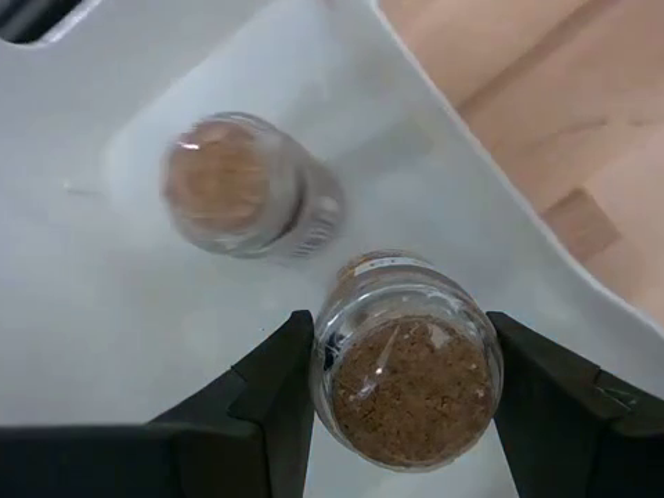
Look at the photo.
farther item, the spot at 237,318 vs the spot at 573,386 ... the spot at 237,318
the spot at 583,242 depth value ... 15.2 cm
distance camera to the spot at 410,180 ... 16.8 cm
the spot at 527,275/the spot at 194,53 closer to camera ... the spot at 527,275
